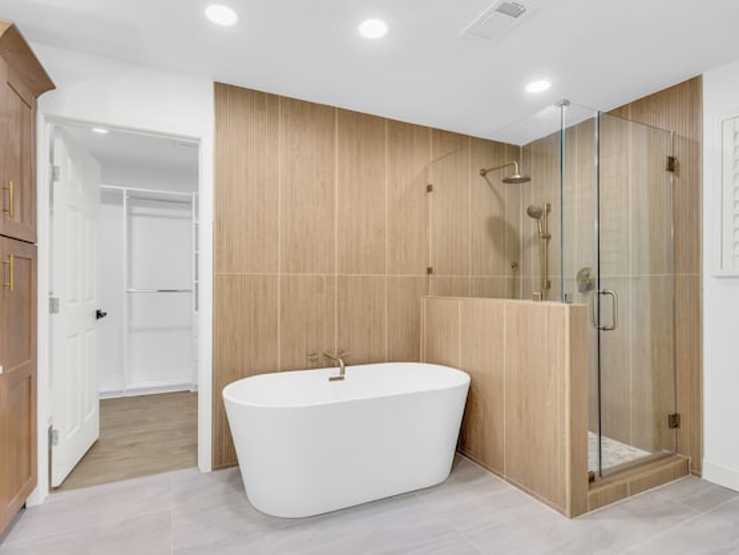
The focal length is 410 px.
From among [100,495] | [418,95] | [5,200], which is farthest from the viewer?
[418,95]

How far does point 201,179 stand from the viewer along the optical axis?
2.57m

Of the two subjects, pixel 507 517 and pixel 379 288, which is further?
pixel 379 288

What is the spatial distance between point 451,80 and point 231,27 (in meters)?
1.33

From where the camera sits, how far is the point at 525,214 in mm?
2771

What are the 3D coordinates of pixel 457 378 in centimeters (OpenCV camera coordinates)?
(56, 64, 261)

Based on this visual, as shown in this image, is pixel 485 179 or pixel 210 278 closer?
pixel 210 278

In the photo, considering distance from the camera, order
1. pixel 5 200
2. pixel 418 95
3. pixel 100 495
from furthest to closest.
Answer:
pixel 418 95 > pixel 100 495 > pixel 5 200

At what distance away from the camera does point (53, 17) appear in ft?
6.42

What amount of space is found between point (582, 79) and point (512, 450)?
233cm

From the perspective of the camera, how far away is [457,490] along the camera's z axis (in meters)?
2.34

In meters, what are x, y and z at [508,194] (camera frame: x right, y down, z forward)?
(0.98, -0.58, 2.91)

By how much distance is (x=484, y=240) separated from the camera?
3.11m

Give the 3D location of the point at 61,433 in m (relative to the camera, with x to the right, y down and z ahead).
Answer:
(-1.82, 0.92, 2.38)

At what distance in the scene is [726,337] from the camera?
2.41m

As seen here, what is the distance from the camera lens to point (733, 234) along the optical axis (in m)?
2.37

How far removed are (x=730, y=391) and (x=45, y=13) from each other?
414cm

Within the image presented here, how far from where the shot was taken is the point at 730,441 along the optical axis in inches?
94.6

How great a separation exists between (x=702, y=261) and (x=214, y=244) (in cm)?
302

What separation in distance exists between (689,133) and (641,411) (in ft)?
5.78

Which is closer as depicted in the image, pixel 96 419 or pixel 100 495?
pixel 100 495

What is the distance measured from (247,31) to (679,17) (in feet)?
6.87

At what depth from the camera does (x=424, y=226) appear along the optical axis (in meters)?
3.28
